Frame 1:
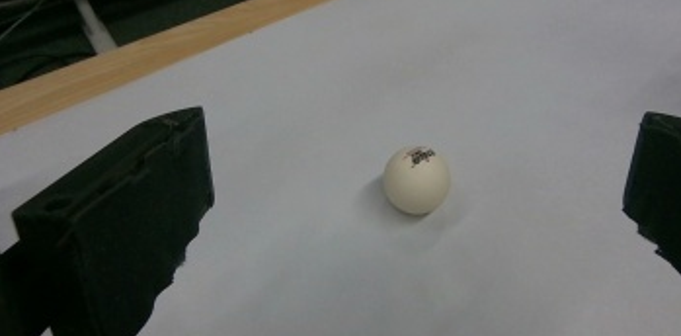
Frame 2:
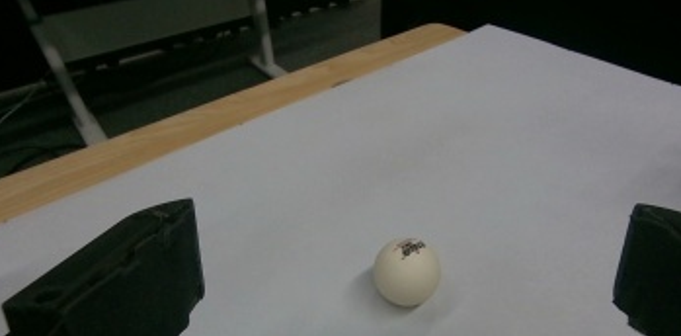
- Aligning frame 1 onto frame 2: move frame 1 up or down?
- Down.
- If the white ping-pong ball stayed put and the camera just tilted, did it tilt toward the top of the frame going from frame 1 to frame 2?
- Yes.
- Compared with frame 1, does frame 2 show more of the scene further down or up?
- Up.
